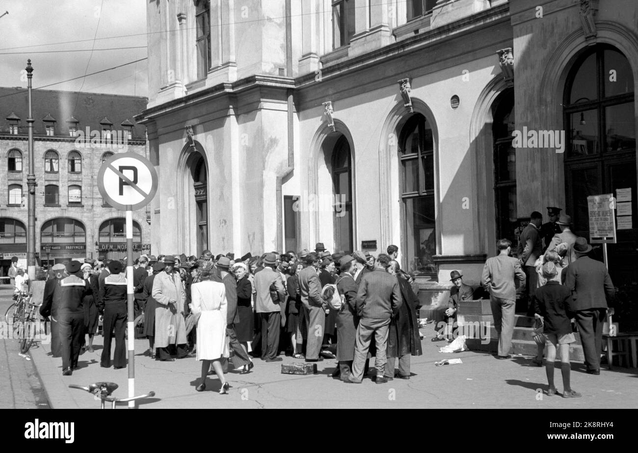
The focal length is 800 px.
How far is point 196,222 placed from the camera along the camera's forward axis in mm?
29188

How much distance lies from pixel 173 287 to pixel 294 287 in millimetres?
2260

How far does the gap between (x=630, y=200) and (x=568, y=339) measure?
527cm

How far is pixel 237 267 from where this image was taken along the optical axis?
546 inches

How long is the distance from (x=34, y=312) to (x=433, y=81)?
10.9m

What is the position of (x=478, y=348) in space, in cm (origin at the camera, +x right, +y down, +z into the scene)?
(288, 220, 1445)

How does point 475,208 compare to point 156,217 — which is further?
point 156,217

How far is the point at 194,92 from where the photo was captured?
27.3 metres

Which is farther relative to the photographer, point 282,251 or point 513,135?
point 282,251

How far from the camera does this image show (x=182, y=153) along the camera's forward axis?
29016mm

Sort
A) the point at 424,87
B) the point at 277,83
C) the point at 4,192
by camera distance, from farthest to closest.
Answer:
1. the point at 4,192
2. the point at 277,83
3. the point at 424,87

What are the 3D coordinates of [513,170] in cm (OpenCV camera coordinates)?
(442, -128, 1822)

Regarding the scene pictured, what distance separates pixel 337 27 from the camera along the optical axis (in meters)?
24.0

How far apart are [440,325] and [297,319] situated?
3.64 meters

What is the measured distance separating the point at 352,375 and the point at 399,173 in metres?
10.6

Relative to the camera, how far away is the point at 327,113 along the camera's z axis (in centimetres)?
2361

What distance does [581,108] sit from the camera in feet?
51.4

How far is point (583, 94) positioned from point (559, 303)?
6.75m

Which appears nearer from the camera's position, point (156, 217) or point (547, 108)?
point (547, 108)

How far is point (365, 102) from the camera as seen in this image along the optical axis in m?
22.2

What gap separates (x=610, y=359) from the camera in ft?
39.8

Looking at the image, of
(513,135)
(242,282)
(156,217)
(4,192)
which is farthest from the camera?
(4,192)
